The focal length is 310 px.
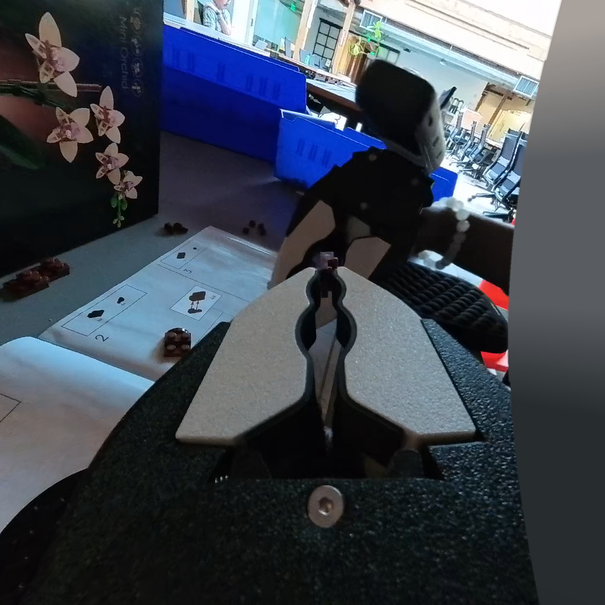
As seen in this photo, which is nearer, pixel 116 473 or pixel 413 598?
pixel 413 598

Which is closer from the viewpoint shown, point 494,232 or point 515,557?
point 515,557

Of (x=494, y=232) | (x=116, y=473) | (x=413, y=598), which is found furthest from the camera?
(x=494, y=232)

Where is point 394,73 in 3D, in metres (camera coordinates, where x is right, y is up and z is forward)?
(0.049, 0.121, 0.155)

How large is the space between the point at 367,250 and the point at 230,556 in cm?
20.5

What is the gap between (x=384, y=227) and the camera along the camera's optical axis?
22.8 cm

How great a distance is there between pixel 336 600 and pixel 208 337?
6.7 centimetres

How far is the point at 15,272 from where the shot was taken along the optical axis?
23.0 cm

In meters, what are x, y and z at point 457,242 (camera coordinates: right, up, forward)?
(0.152, 0.060, 0.288)

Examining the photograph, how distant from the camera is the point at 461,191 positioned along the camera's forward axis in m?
4.15

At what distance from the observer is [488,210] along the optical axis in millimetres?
3685

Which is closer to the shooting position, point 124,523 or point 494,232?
point 124,523

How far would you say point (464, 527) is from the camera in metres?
0.05

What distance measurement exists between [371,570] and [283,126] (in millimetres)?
525

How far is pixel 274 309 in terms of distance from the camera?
0.335 feet

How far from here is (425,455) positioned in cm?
6.1

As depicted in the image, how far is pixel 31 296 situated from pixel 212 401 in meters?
0.21

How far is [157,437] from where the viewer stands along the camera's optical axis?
68 millimetres

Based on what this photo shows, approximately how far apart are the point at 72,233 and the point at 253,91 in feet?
1.39

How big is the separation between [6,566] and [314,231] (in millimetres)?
223

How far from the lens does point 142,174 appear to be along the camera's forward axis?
0.29 meters

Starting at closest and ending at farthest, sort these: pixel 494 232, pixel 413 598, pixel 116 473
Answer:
pixel 413 598
pixel 116 473
pixel 494 232

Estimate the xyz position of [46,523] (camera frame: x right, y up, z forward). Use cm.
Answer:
(-9.8, -8.5, 13.2)
